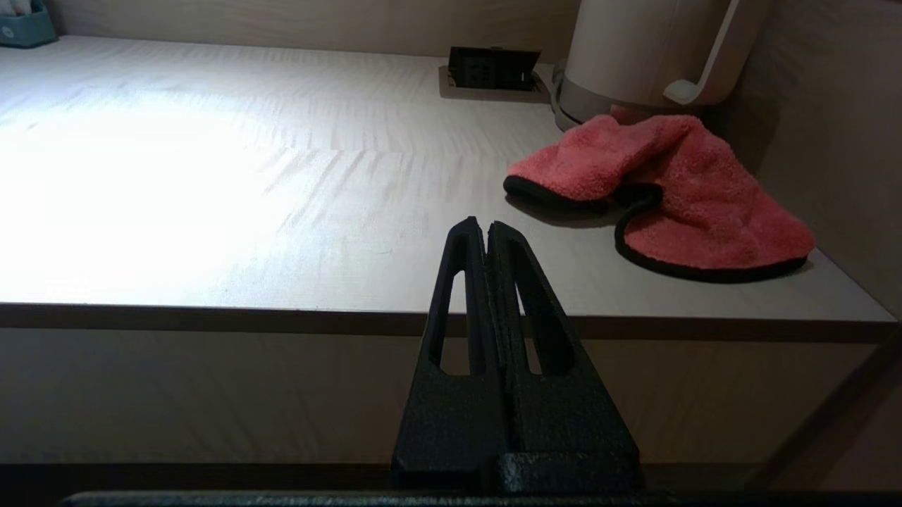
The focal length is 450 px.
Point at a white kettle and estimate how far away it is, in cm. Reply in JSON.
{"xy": [659, 50], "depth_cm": 38.0}
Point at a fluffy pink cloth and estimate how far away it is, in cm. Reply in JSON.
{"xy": [715, 227], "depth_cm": 30.8}
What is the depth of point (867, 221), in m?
0.298
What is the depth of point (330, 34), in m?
0.645
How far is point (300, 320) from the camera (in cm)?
25.3
